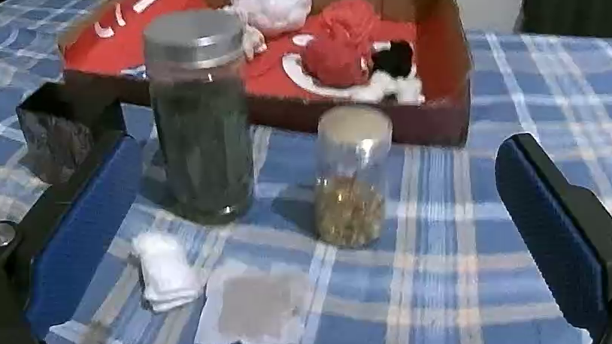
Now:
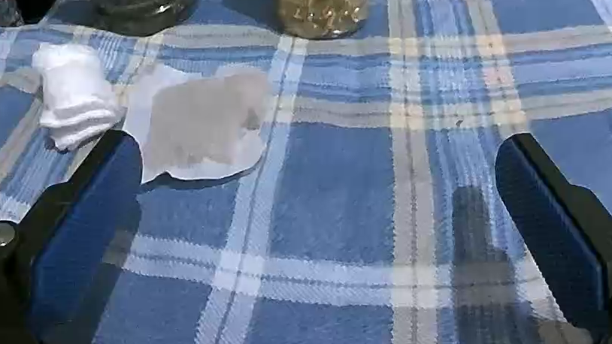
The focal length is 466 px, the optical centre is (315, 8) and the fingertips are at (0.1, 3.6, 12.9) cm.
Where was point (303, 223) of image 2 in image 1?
out of view
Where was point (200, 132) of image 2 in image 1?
[259, 314]
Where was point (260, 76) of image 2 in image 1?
[302, 277]
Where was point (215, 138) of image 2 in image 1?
[270, 320]
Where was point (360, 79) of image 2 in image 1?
[370, 285]
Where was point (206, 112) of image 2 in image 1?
[263, 300]
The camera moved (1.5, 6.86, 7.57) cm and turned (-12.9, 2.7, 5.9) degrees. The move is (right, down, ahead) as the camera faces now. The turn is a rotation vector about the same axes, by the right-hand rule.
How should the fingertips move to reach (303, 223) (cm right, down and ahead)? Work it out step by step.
Same point in image 1: out of view, so can't triangulate
Depth by eye ~ 12.4 cm
Right of the camera ~ -0.3 cm
Down from the camera ~ 6.2 cm
From the fingertips = (right, down, depth) - fingertips = (-0.3, 6.2, 12.4) - (0.1, 3.6, 12.9) = (-0.4, 2.6, -0.5) cm
Between the fingers? no
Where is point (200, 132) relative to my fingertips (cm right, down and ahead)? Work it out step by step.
Same point in image 1: (259, 314)
Lens distortion: significant, but it mostly cancels in the depth
Corrected for the turn = (259, 314) rotated by (12.9, -2.7, -5.9) degrees = (267, 187)
Disparity in x = 267 - 200 = 67 px
Pixels from centre = 267 - 315 = -48 px
Depth = (focal length * move right - pixels from centre * move ahead) / disparity = (466 * 1.5 - (-48) * 7.57) / 67 = (699 - (-363.36)) / 67 = 1062.36 / 67 = 15.9 cm
Right of the camera ~ -4.1 cm
Down from the camera ~ 4.4 cm
From the fingertips = (right, down, depth) - fingertips = (-4.1, 4.4, 15.9) - (0.1, 3.6, 12.9) = (-4.2, 0.8, 3.0) cm
Between the fingers? no
